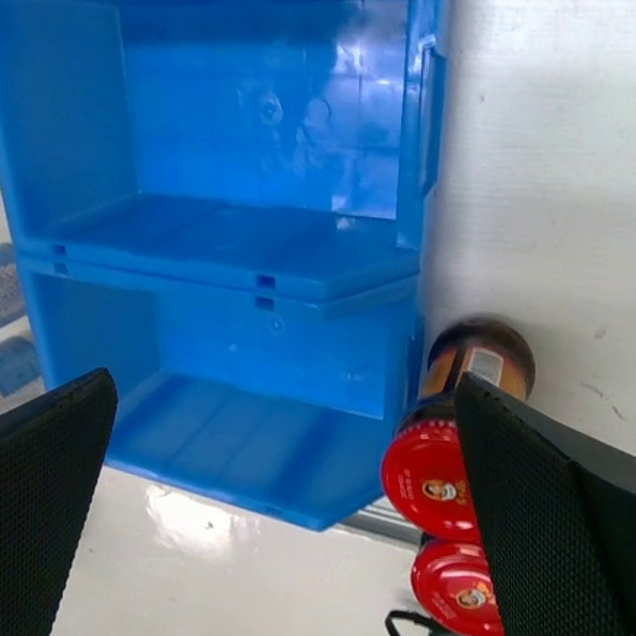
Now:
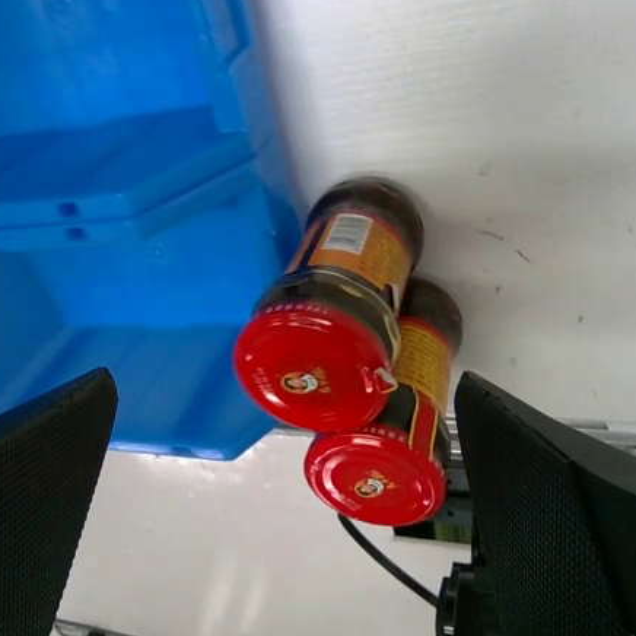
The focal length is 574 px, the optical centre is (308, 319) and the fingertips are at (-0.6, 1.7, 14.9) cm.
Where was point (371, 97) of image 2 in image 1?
[515, 253]
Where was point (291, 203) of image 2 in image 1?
[424, 322]
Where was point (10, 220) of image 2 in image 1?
[205, 277]
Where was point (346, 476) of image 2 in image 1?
[453, 583]
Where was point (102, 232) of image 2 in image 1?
[288, 307]
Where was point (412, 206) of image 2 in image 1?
[530, 352]
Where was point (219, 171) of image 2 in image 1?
[392, 283]
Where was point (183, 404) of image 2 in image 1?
[275, 468]
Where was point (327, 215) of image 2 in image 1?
[463, 345]
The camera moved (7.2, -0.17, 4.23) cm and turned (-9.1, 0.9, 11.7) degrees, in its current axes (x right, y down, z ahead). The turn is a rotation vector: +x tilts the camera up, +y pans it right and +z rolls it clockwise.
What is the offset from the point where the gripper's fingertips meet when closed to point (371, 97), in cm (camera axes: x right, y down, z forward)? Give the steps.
In image 1: (515, 253)
Lens distortion: small
Without the rotation = (515, 253) rotated by (9.1, -0.9, -11.7) degrees = (485, 118)
Parallax in x = 485 - 371 = 114 px
Pixels from centre = 485 - 308 = 177 px
Depth = (focal length × move right - pixels from centre × move ahead) / parallax = (574 × 7.2 - 177 × 4.23) / 114 = (4132.8 - 748.71) / 114 = 3384.09 / 114 = 29.7 cm
Right of the camera ≈ 3.3 cm
Down from the camera ≈ -11.6 cm
From the fingertips = (right, down, depth) - fingertips = (3.3, -11.6, 29.7) - (-0.6, 1.7, 14.9) = (3.9, -13.3, 14.8) cm
Would closing now pinch that exact spot? no
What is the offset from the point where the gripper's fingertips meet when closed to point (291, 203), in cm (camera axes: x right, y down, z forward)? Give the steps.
In image 1: (424, 322)
Lens distortion: small
Without the rotation = (424, 322) rotated by (9.1, -0.9, -11.7) degrees = (405, 208)
Parallax in x = 405 - 291 = 114 px
Pixels from centre = 405 - 308 = 97 px
Depth = (focal length × move right - pixels from centre × move ahead) / parallax = (574 × 7.2 - 97 × 4.23) / 114 = (4132.8 - 410.31) / 114 = 3722.49 / 114 = 32.7 cm
Right of the camera = (x - centre x) × depth / focal length = (291 - 308) × 32.7 / 574 = -1.0 cm
Down from the camera = (y - centre y) × depth / focal length = (203 - 319) × 32.7 / 574 = -6.6 cm
From the fingertips = (right, down, depth) - fingertips = (-1.0, -6.6, 32.7) - (-0.6, 1.7, 14.9) = (-0.4, -8.3, 17.8) cm
Would closing now pinch that exact spot? no
